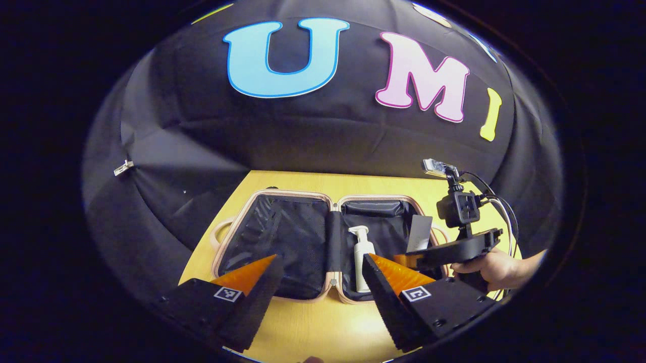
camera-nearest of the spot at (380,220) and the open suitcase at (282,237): The open suitcase at (282,237)
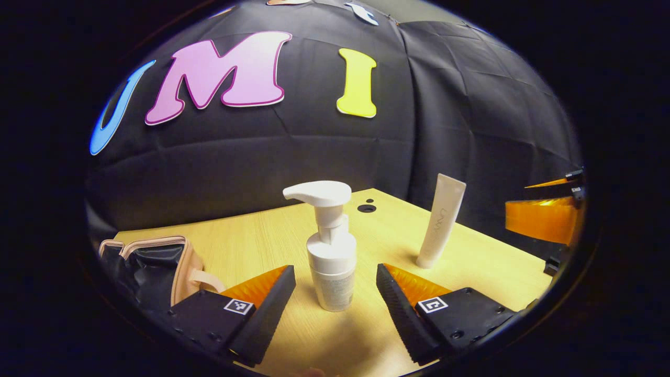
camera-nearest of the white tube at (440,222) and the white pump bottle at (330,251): The white pump bottle
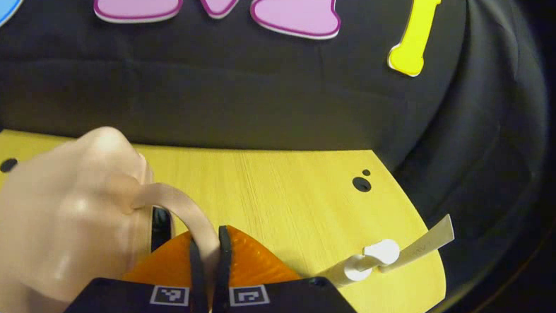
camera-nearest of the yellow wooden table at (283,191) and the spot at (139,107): The spot at (139,107)
